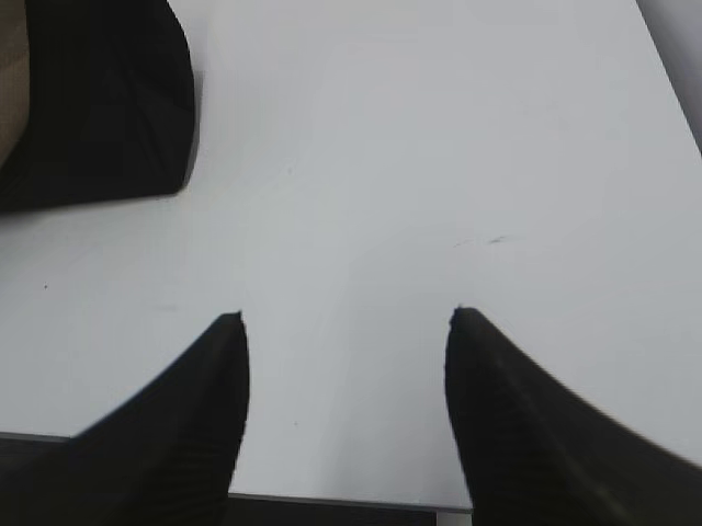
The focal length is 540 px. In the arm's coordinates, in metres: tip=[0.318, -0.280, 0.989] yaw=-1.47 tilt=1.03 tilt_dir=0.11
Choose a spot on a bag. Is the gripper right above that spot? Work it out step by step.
Bag: pixel (104, 104)
Where the gripper would land: (353, 507)
Gap right in the image ≈ -0.155 m
Gap up in the image ≈ 0.228 m
Image right, in the arm's axes = (cos(yaw), sin(yaw)) = (cos(-1.47), sin(-1.47)) = (0.101, -0.995)
Image up, in the arm's axes = (-sin(yaw), cos(yaw)) = (0.995, 0.101)
Move = gap right * image right + gap up * image up = -0.155 * (0.101, -0.995) + 0.228 * (0.995, 0.101) = (0.211, 0.177) m
Target = tip + move = (0.318, -0.280) + (0.211, 0.177) = (0.529, -0.103) m
Length of the move = sqrt(0.211^2 + 0.177^2) = 0.275 m
Lined up (within 0.02 m)? 0.275 >= 0.02, so no
